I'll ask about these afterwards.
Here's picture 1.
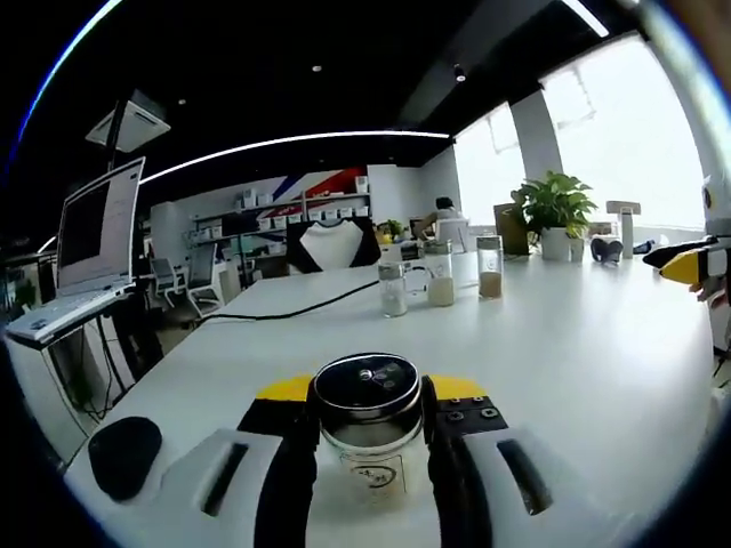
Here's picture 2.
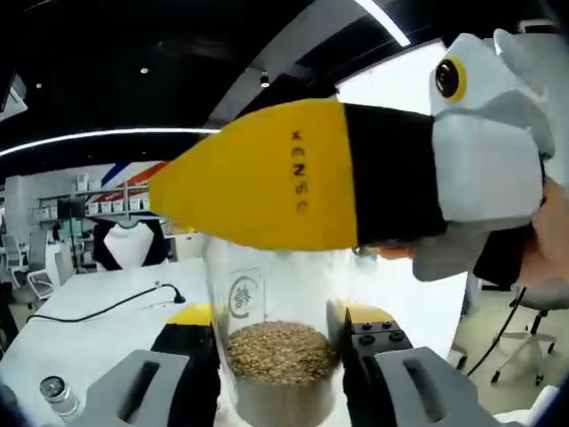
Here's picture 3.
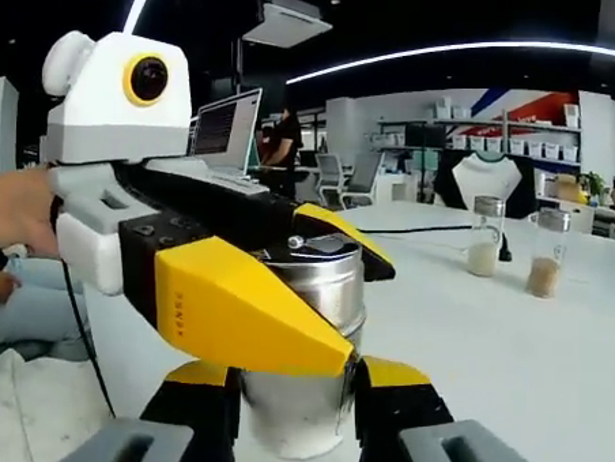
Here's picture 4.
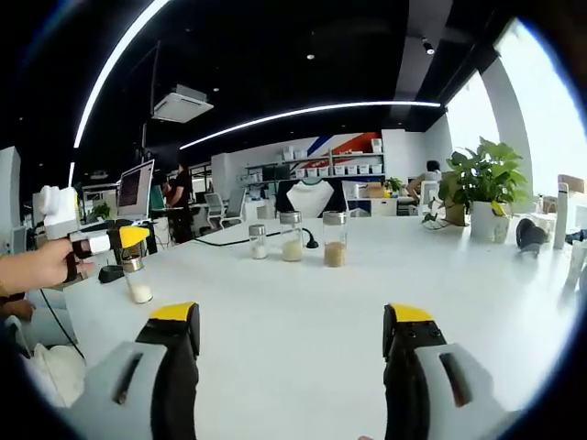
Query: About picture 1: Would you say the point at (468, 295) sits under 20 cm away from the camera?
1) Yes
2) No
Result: 2
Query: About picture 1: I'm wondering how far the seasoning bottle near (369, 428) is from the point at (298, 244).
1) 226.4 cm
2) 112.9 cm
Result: 2
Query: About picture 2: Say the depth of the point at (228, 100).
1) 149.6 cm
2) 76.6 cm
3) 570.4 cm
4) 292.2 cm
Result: 4
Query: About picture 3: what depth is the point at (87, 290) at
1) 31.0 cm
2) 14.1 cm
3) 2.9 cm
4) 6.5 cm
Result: 1
